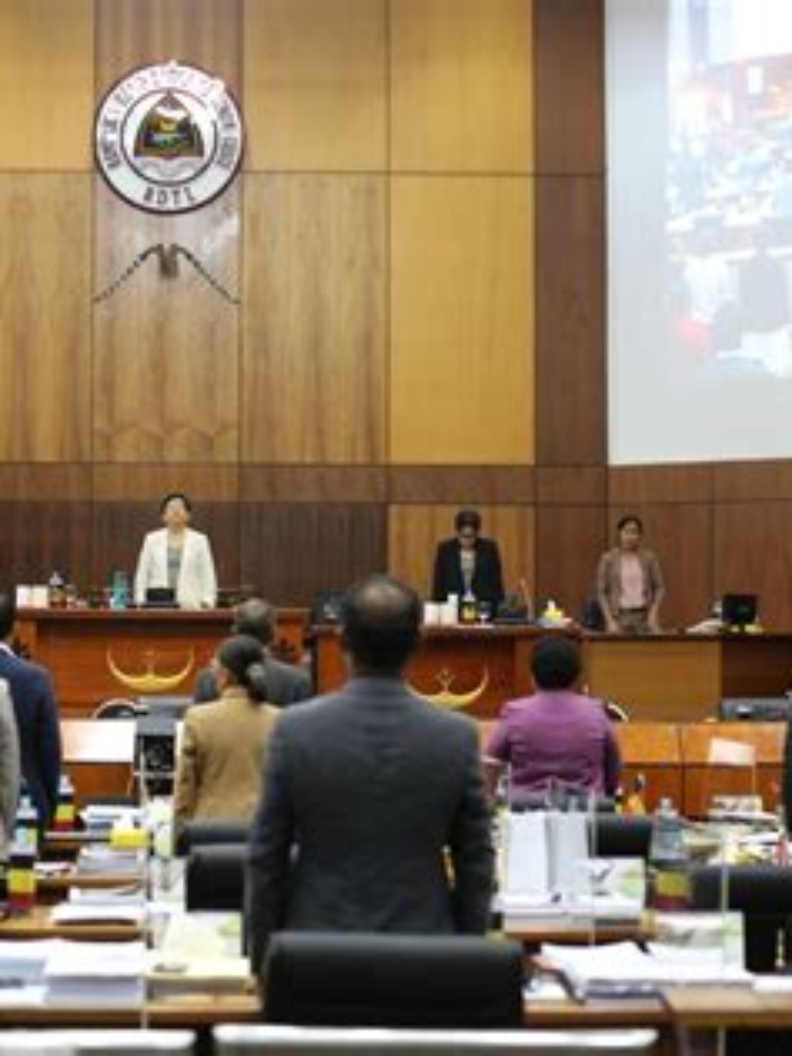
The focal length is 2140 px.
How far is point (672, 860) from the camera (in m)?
5.361
